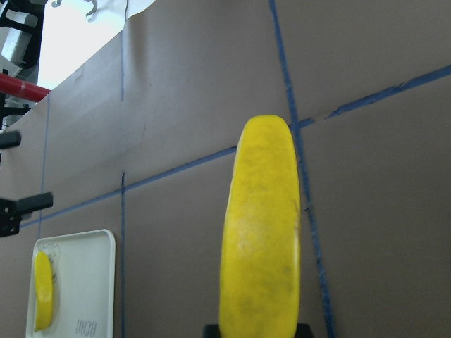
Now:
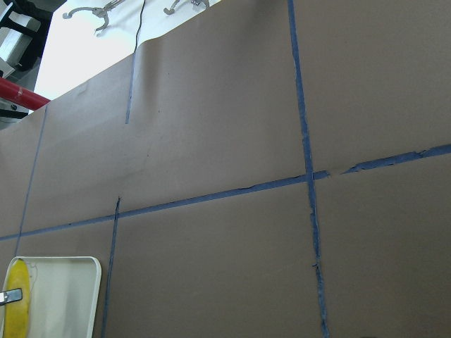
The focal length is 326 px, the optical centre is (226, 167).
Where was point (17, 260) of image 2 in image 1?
[41, 243]
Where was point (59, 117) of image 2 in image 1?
[61, 104]
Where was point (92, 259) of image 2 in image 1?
[105, 232]
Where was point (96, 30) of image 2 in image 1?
[86, 15]
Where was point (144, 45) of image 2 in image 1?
[130, 21]
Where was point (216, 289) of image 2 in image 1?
[218, 244]
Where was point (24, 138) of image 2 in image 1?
[32, 129]
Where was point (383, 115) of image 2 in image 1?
[361, 54]
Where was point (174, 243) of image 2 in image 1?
[177, 208]
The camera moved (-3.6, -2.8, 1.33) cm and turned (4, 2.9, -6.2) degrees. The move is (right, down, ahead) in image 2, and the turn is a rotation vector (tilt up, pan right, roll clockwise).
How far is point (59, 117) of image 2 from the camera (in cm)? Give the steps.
Same point in image 1: (61, 104)
Lens distortion: small
With the camera's turn undone = (61, 104) rotated by (-4, -2.9, 6.2) degrees = (49, 107)
Disparity in x = 49 − 59 = -10 px
Pixels from centre = 49 − 226 = -177 px
Depth = (focal length × move right − pixels from centre × move ahead) ÷ disparity = (326 × (-3.6) − (-177) × 1.33) ÷ (-10) = (-1173.6 − (-235.41)) ÷ (-10) = -938.19 ÷ (-10) = 93.8 cm
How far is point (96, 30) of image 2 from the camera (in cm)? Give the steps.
Same point in image 1: (86, 15)
Lens distortion: small
With the camera's turn undone = (86, 15) rotated by (-4, -2.9, 6.2) degrees = (87, 24)
Disparity in x = 87 − 96 = -9 px, too small to triangulate
Estimated depth ≈ 117.5 cm
